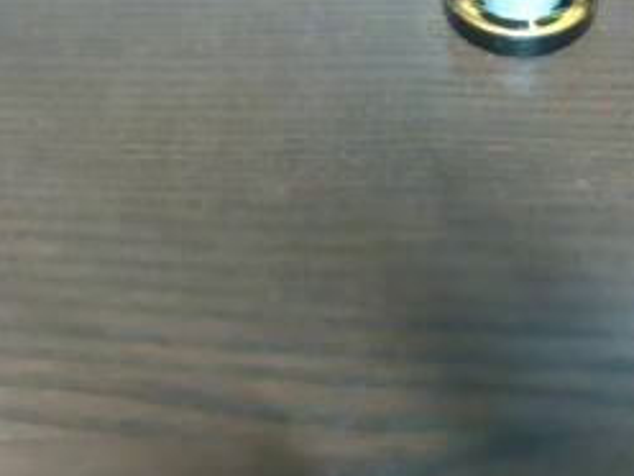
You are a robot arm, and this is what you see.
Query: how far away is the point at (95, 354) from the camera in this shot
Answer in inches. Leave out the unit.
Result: 8.2
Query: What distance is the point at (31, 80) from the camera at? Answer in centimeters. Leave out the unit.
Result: 25.8
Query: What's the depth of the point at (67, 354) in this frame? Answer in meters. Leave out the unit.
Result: 0.211
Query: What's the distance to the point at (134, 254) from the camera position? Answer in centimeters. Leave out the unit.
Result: 22.2
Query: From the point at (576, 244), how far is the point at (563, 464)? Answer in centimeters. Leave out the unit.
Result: 5.6
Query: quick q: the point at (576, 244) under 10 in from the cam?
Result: yes
